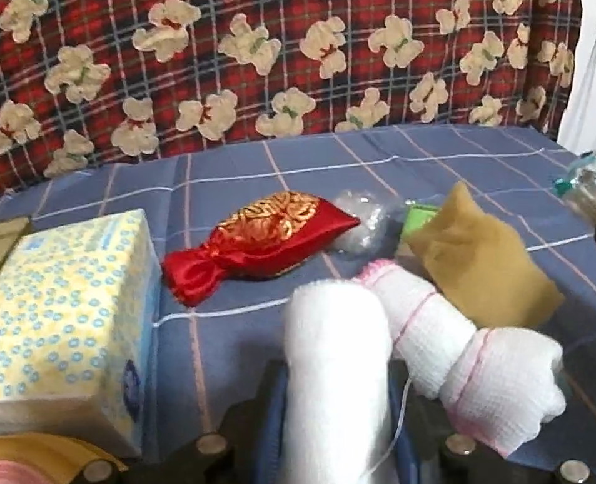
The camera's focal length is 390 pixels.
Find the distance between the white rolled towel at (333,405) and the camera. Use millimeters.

approx. 93 mm

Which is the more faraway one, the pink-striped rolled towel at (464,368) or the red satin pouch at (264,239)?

the red satin pouch

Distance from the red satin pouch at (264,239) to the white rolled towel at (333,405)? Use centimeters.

approx. 14.0 cm

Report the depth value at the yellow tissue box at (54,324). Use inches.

approx. 5.2 in

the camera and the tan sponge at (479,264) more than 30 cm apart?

no

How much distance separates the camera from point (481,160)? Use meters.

approx. 0.412 m

